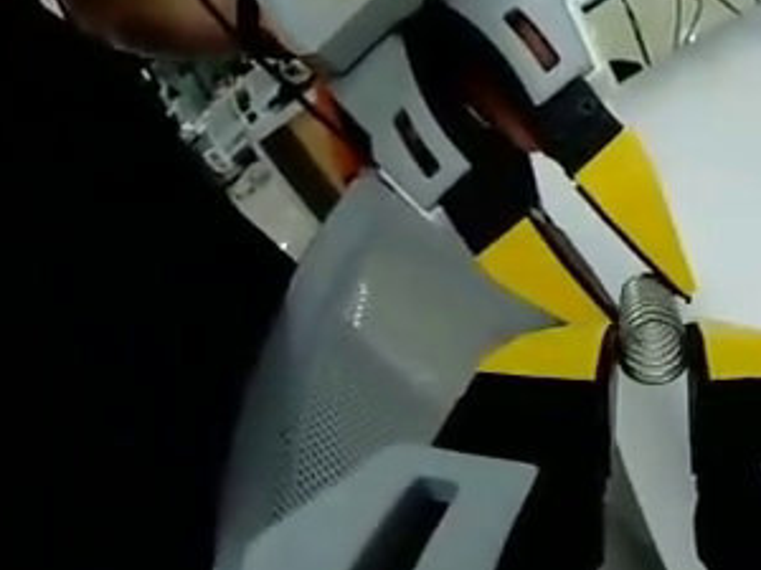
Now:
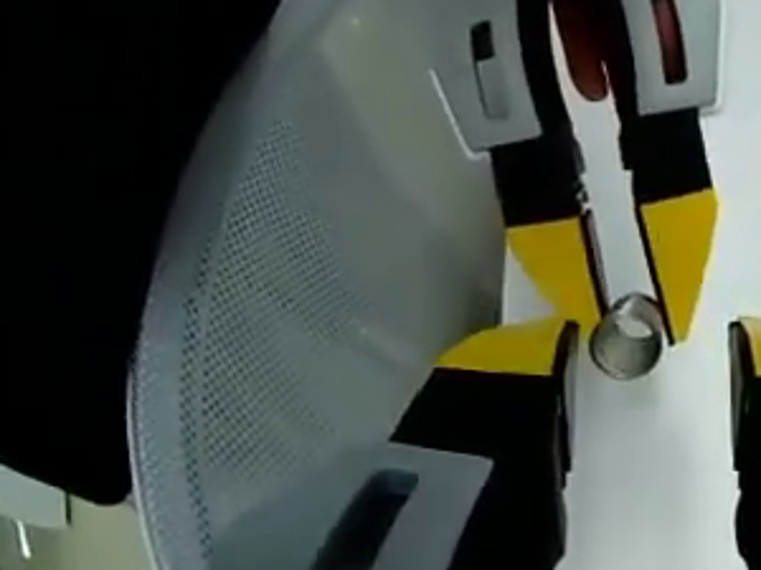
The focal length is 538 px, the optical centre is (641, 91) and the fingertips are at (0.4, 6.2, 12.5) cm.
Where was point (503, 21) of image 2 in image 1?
[412, 102]
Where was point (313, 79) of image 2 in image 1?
[342, 341]
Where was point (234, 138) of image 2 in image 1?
[278, 401]
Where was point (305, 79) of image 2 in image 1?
[335, 343]
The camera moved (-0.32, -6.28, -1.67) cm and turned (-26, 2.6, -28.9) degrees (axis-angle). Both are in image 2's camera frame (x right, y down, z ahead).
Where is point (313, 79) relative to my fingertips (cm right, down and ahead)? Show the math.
Same point in image 1: (342, 341)
Lens distortion: too large to triangulate
Estimated depth ≈ 25.4 cm
Right of the camera ≈ -17.9 cm
Down from the camera ≈ -0.6 cm
Offset = (right, down, depth) − fingertips = (-17.9, -0.6, 25.4) − (0.4, 6.2, 12.5) = (-18.3, -6.8, 12.9) cm
Between the fingers? no
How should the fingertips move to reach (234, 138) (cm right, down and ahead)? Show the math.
Same point in image 1: (278, 401)
Lens distortion: too large to triangulate
Estimated depth ≈ 20.4 cm
Right of the camera ≈ -19.6 cm
Down from the camera ≈ 2.3 cm
Offset = (right, down, depth) − fingertips = (-19.6, 2.3, 20.4) − (0.4, 6.2, 12.5) = (-20.0, -3.9, 7.9) cm
Between the fingers? no
